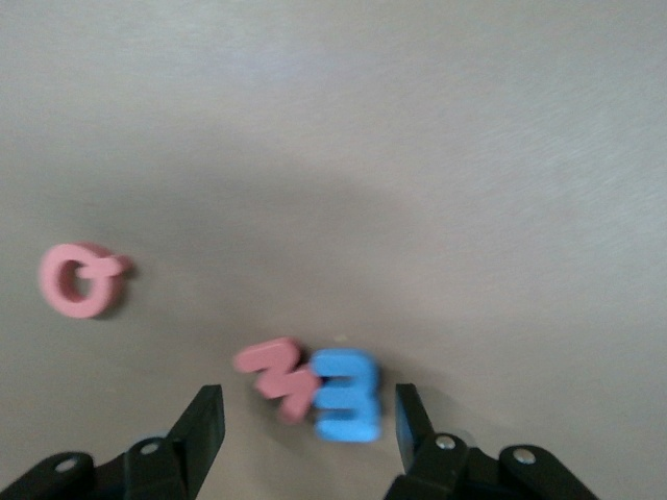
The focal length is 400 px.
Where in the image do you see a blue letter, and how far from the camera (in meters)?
(345, 396), 0.157 meters

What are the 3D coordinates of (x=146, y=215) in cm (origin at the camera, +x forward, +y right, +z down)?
(16.9, -8.0, -1.5)

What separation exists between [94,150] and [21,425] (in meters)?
0.140

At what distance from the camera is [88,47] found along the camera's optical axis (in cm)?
16.2

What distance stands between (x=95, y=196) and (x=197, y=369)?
0.086 metres

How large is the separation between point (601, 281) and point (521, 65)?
8.2cm

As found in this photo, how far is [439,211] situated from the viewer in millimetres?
150

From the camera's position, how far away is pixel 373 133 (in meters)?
0.150

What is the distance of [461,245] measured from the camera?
0.494ft

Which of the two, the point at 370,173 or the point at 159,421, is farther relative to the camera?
the point at 159,421

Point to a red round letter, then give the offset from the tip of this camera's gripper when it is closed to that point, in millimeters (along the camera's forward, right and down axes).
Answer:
(78,280), offset (15, -104, -47)

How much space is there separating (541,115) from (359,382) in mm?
118

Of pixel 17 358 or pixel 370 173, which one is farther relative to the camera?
pixel 17 358

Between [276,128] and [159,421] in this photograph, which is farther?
[159,421]

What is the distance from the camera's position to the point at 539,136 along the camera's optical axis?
0.462 feet

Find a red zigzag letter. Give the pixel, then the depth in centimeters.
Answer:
[280,377], 16.1 centimeters

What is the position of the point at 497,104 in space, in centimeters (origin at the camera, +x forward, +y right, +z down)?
(14.1, 5.7, -5.2)

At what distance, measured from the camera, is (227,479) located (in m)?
0.182

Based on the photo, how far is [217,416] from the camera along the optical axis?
14.6 centimetres

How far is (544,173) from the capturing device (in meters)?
0.142
